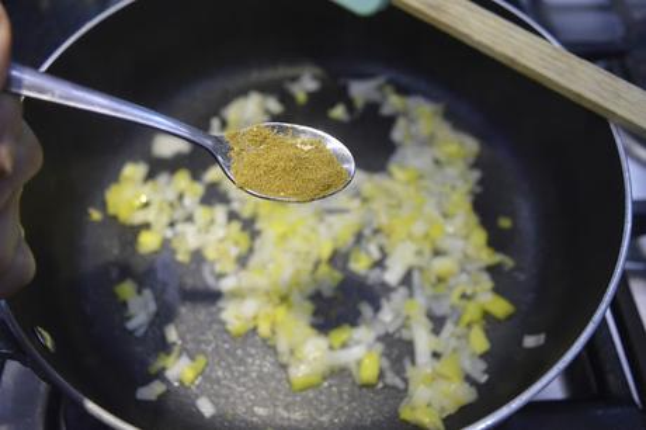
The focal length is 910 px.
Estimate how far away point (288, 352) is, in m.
0.347
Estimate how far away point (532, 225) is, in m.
0.380
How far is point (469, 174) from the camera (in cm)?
39.4
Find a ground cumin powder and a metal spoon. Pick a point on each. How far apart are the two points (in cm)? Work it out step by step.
Ground cumin powder: pixel (284, 165), depth ≈ 31.7 cm
Metal spoon: pixel (163, 122), depth ≈ 29.5 cm
Difference across the image ≈ 4.0 cm
Depth difference = 31.7 − 29.5 = 2.2 cm
Distance = √(difference across the image² + depth difference²) = √(4.0² + 2.2²) = 4.6 cm
